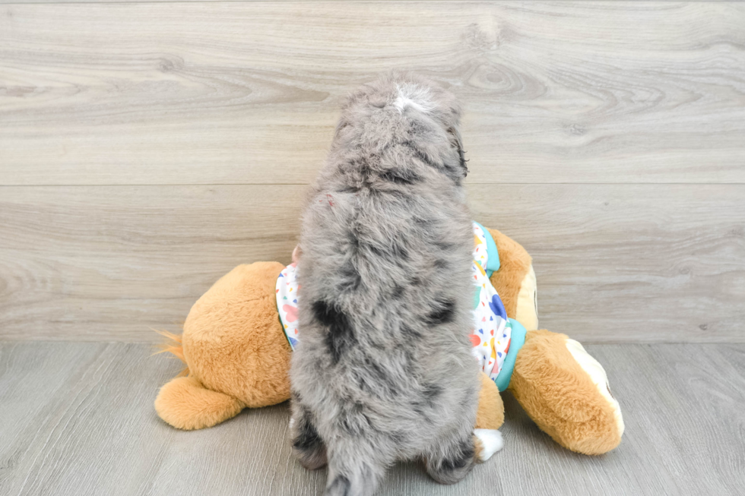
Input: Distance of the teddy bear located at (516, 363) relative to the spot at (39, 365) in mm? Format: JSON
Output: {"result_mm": 446}
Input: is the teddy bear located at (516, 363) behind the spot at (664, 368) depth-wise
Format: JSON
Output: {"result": false}
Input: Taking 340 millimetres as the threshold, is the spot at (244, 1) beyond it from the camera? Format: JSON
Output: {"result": true}
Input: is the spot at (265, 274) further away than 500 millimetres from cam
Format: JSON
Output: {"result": true}
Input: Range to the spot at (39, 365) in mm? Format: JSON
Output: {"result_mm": 691}
